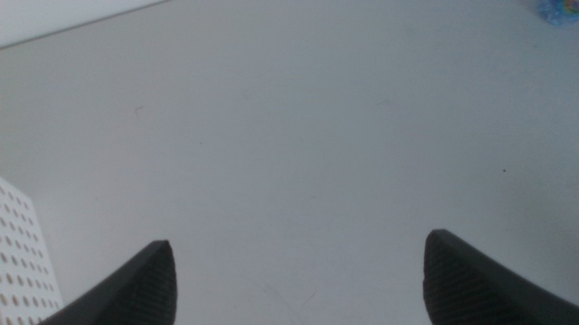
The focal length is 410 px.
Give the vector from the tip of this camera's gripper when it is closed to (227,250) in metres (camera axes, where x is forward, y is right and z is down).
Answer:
(0.274, -0.063, 0.053)

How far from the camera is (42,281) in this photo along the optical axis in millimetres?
332

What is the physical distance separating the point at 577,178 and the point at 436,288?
1.510 ft

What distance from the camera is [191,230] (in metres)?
0.397

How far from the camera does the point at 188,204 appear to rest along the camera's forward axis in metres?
0.405

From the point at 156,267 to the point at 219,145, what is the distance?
0.333 m

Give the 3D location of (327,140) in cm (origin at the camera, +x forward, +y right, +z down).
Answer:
(44.8, 4.2, -2.5)

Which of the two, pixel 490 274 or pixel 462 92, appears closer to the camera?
pixel 490 274

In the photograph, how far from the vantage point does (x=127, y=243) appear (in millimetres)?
386

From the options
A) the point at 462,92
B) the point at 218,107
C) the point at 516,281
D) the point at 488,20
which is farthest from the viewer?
the point at 488,20

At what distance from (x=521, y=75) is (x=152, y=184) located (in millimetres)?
454

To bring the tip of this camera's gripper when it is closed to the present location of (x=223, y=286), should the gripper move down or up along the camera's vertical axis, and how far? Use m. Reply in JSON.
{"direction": "down", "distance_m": 0.084}

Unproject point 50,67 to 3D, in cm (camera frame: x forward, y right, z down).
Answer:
(43.7, -25.3, -10.2)

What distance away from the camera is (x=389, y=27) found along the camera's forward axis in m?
0.511

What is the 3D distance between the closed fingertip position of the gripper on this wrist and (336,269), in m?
0.293

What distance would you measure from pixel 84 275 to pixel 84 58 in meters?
0.231

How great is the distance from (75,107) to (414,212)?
0.369m

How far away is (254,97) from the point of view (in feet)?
1.495

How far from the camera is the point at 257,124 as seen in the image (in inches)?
17.49

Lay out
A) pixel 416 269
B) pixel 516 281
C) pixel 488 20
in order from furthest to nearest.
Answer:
pixel 488 20, pixel 416 269, pixel 516 281

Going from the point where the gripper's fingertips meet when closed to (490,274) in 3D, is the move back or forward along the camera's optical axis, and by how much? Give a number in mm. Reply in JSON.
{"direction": "back", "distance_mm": 29}

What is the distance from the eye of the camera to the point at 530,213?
0.447m

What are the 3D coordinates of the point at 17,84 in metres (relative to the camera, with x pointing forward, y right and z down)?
(0.426, -0.282, -0.082)

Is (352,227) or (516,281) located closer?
(516,281)

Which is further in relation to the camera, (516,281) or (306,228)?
(306,228)

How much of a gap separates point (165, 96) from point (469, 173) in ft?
1.125

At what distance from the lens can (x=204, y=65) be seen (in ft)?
1.514
